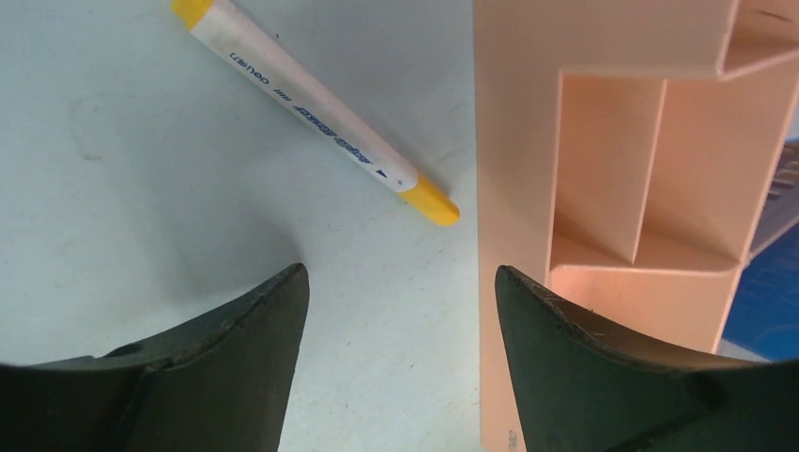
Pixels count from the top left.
The off-center distance of the marker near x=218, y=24 from the gripper centerline is 4.7 centimeters to the left.
To be level with the marker, the gripper must still advance 2.7 centimeters.
